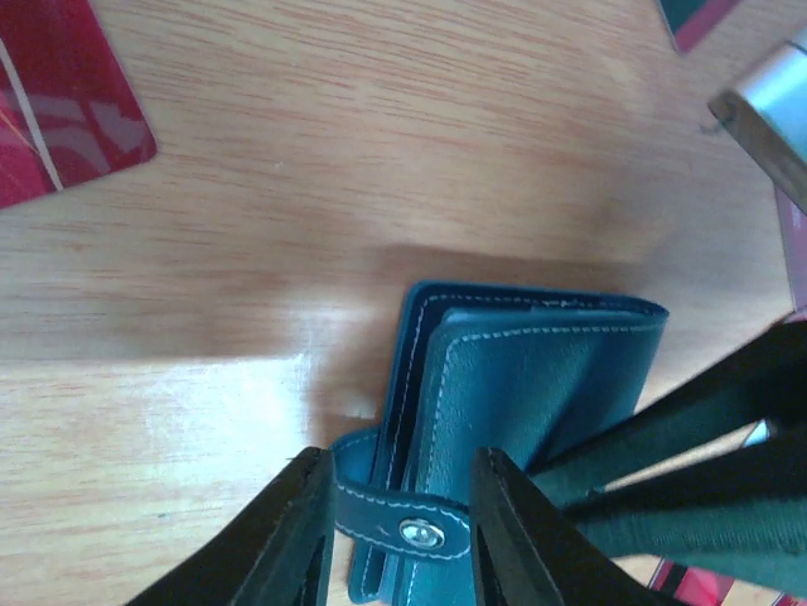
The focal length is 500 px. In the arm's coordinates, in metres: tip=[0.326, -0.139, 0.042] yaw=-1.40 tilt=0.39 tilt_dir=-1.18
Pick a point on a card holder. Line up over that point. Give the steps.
Card holder: at (520, 371)
Going straight down, the gripper lands at: (353, 388)
Error right in the image ≈ 0.037 m
Error up in the image ≈ 0.007 m
Image right, in the arm's axes = (cos(yaw), sin(yaw)) = (cos(-1.40), sin(-1.40)) = (0.170, -0.985)
Image up, in the arm's axes = (-sin(yaw), cos(yaw)) = (0.985, 0.170)
Move = error right × image right + error up × image up = 0.037 × (0.170, -0.985) + 0.007 × (0.985, 0.170) = (0.013, -0.035) m
New position = tip + move = (0.326, -0.139) + (0.013, -0.035) = (0.339, -0.174) m
Length of the move = √(0.013² + (-0.035)²) = 0.037 m
Lined up before the move (within 0.02 m)? 0.037 ≥ 0.02, so no
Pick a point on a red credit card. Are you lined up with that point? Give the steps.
Red credit card: at (73, 126)
Going straight down, the gripper lands at: (353, 388)
Error right in the image ≈ -0.049 m
Error up in the image ≈ 0.063 m
Image right, in the arm's axes = (cos(yaw), sin(yaw)) = (cos(-1.40), sin(-1.40)) = (0.170, -0.985)
Image up, in the arm's axes = (-sin(yaw), cos(yaw)) = (0.985, 0.170)
Move = error right × image right + error up × image up = -0.049 × (0.170, -0.985) + 0.063 × (0.985, 0.170) = (0.054, 0.059) m
New position = tip + move = (0.326, -0.139) + (0.054, 0.059) = (0.380, -0.080) m
Length of the move = √(0.054² + 0.059²) = 0.080 m
Lined up (within 0.02 m)? 0.080 ≥ 0.02, so no
